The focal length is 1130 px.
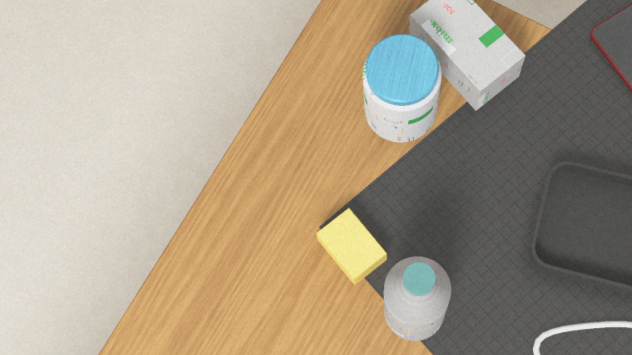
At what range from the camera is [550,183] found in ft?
4.141

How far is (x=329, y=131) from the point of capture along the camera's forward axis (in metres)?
1.298

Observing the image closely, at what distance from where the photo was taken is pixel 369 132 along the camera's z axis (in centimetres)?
129.5

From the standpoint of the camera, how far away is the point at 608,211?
49.19 inches

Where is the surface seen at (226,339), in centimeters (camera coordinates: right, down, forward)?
(-9.8, 17.7, 123.9)

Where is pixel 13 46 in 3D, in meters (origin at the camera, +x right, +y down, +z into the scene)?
(-0.636, -0.277, 2.384)

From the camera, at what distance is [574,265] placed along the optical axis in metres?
1.235

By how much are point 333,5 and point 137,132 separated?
1.052 metres

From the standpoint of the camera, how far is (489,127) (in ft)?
4.224

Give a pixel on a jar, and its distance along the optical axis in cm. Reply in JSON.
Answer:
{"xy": [401, 87], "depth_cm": 116.8}

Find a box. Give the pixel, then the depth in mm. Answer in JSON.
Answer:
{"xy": [467, 45], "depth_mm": 1247}

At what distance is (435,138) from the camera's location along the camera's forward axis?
1288 millimetres

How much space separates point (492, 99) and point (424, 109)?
5.18 inches

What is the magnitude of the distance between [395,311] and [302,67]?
0.352 metres

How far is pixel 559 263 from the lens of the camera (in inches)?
48.69

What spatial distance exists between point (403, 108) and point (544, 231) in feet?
0.713
